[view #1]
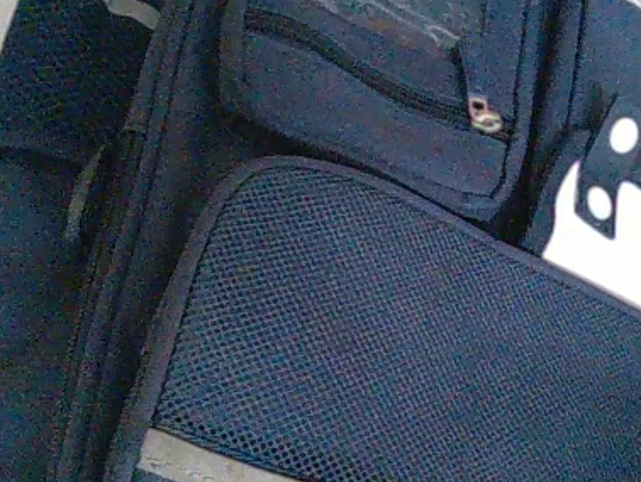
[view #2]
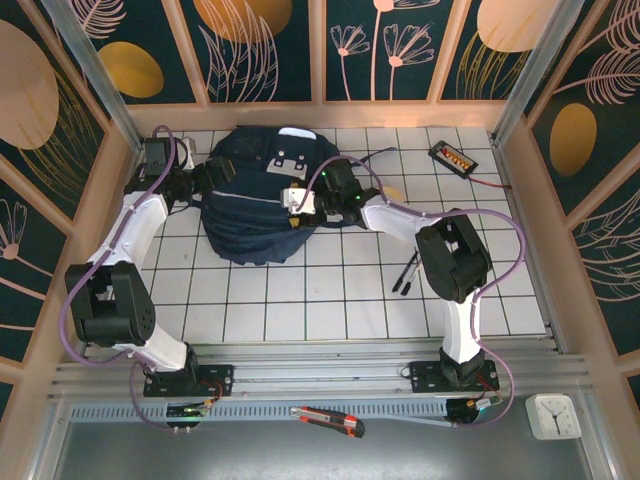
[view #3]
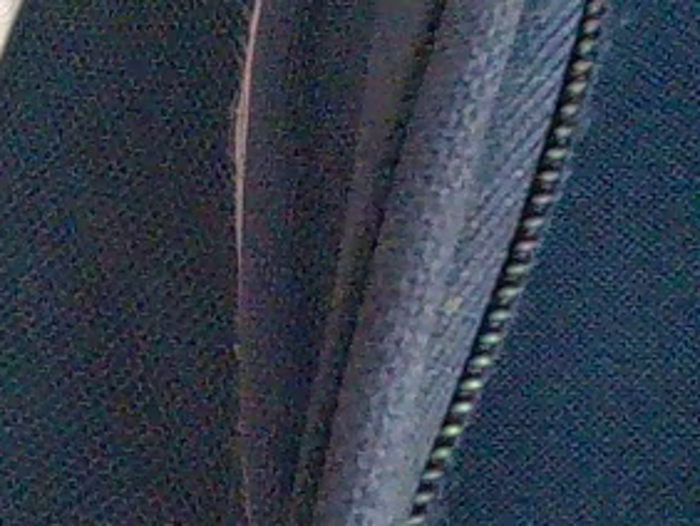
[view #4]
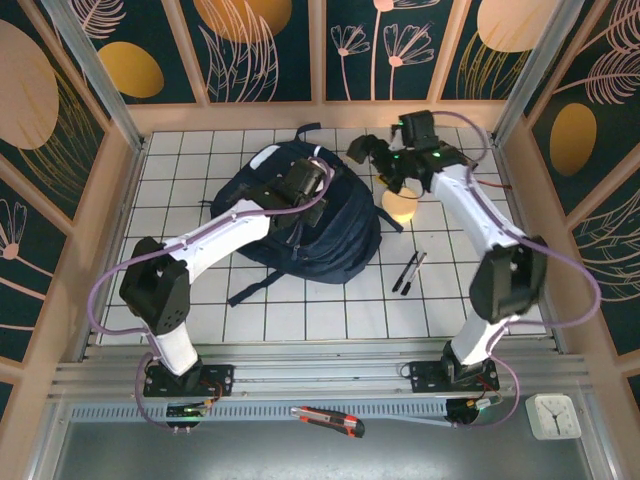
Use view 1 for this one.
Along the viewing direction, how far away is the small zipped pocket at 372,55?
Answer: 10.2 inches
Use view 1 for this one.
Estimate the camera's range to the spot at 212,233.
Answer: 7.6 inches
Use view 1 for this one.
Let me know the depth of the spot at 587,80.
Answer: 11.4 inches
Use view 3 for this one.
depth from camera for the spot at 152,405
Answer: 5.6 inches
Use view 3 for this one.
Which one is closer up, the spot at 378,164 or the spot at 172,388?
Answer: The spot at 378,164
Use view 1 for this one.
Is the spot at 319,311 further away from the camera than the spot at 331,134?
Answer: No
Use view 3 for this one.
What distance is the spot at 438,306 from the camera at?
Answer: 2.9 inches
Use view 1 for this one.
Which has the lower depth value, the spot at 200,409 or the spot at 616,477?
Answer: The spot at 200,409
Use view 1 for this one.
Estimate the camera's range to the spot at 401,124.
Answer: 9.7 inches
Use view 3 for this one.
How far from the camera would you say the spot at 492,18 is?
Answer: 3.1 inches
